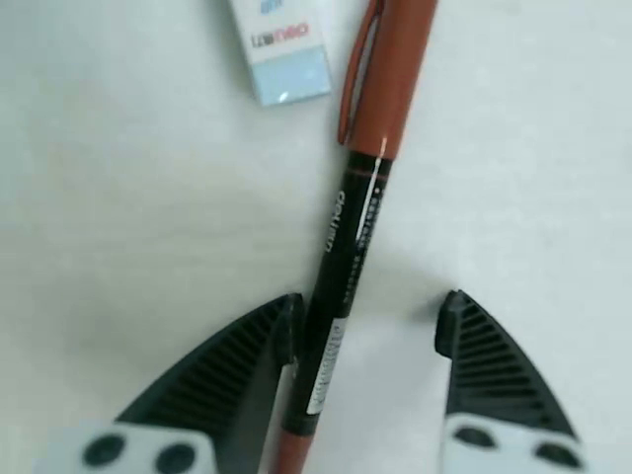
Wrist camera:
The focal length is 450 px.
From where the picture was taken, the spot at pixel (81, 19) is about 12.2 cm away.
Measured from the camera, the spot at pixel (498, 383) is 10.4 cm away.
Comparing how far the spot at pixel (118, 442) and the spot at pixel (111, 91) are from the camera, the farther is the spot at pixel (111, 91).
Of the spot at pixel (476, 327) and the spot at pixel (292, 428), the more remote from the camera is the spot at pixel (292, 428).
